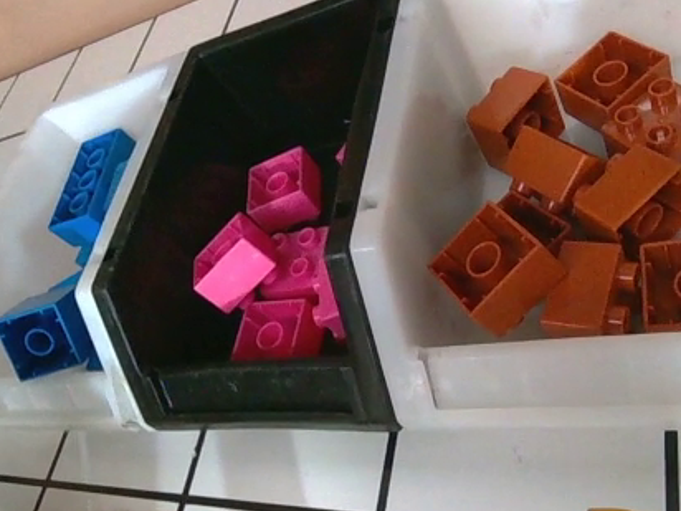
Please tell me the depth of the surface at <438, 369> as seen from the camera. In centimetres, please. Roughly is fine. 20
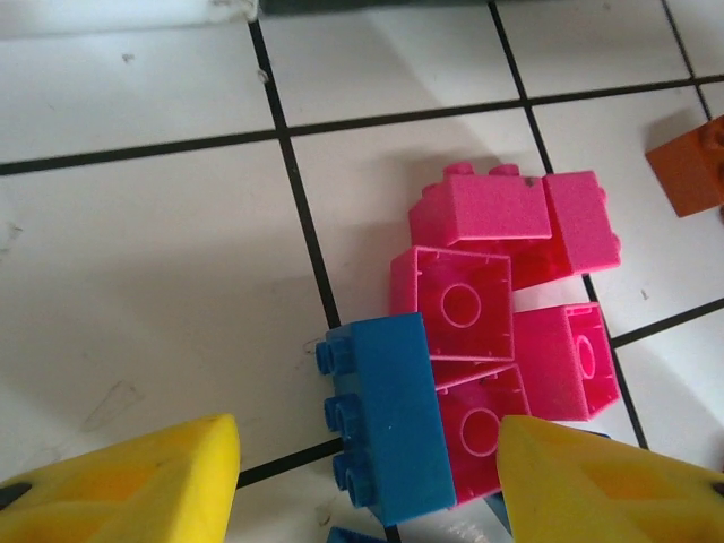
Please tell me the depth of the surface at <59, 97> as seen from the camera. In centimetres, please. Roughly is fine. 13
